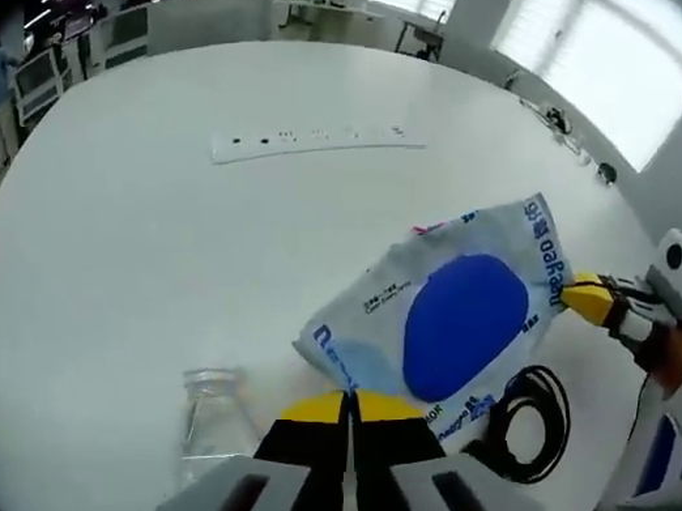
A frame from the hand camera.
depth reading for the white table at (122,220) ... 19.9 cm
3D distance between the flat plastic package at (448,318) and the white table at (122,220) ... 28.4 cm
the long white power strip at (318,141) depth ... 31.8 cm
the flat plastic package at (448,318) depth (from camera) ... 15.0 cm
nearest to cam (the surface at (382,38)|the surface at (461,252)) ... the surface at (461,252)
